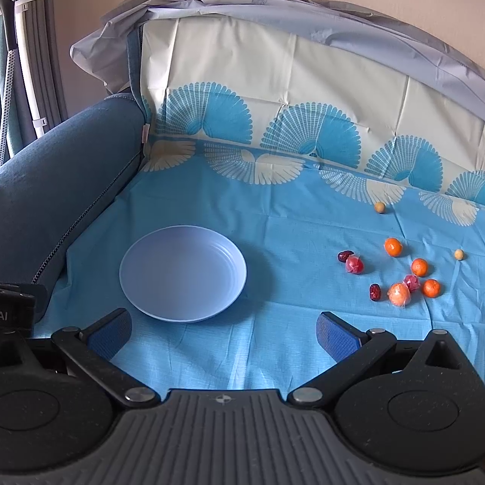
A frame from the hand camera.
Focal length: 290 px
Q: How must the plate @ (182, 272) translate in the camera frame (left/right, up/down, forward/back) to arrive where the blue cloth @ (283, 234) is?
[1] right 18.2 cm, then down 6.5 cm, then forward 8.9 cm [2] right 18.2 cm, then up 6.5 cm, then forward 8.9 cm [3] left 18.2 cm, then up 6.5 cm, then forward 8.9 cm [4] left 18.2 cm, then down 6.5 cm, then forward 8.9 cm
A: 2
Q: Is the width of the plate @ (182, 272) greater than 30 cm?
[1] Yes [2] No
A: 2
